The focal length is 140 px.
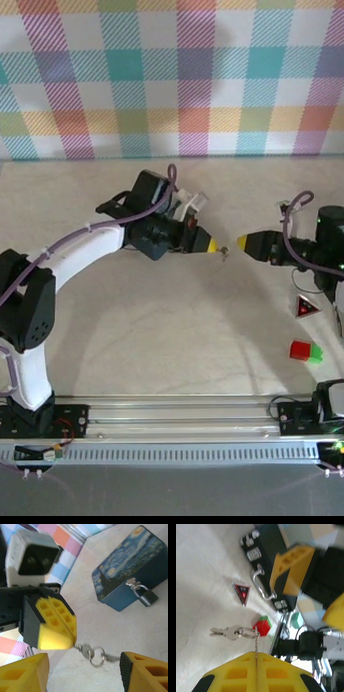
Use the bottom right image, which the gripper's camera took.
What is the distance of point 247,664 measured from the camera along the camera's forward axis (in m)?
0.072

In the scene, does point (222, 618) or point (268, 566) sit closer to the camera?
point (222, 618)

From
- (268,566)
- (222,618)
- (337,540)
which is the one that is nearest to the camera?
(222,618)

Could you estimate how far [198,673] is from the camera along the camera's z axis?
240 mm

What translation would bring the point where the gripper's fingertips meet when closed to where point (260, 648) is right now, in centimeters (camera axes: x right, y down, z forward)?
(0.5, 8.3, 31.3)

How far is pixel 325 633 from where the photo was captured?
41.0cm

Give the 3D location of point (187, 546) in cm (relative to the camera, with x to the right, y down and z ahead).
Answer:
(-14.1, -12.1, 26.3)

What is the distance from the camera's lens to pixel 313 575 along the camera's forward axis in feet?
0.579

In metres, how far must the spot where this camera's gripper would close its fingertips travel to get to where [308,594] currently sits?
0.128

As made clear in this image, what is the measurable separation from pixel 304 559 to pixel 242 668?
123 millimetres

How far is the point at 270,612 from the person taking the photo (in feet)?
1.605

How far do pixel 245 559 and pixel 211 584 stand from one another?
164 millimetres

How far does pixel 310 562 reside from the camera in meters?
0.155

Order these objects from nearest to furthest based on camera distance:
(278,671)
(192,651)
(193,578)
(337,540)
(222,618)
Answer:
(278,671)
(192,651)
(193,578)
(222,618)
(337,540)

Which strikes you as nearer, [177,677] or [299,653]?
[177,677]

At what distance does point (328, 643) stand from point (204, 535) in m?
0.417

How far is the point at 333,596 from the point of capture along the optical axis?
0.165m

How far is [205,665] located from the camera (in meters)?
0.252

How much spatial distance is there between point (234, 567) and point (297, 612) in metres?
0.383

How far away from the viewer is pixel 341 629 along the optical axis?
10.5cm

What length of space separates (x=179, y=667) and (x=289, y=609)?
1.246 ft

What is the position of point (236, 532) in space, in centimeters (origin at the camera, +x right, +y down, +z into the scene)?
(-7.0, -22.0, 39.8)

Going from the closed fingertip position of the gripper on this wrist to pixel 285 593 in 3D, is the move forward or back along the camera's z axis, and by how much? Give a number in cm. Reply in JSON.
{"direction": "forward", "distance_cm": 6.1}

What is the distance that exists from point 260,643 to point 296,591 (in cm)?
27.3

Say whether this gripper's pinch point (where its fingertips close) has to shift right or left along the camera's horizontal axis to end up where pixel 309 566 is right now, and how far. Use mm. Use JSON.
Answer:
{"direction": "right", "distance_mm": 59}

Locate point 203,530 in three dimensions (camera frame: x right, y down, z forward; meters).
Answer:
(-0.127, -0.172, 0.299)

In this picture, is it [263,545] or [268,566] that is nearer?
[263,545]
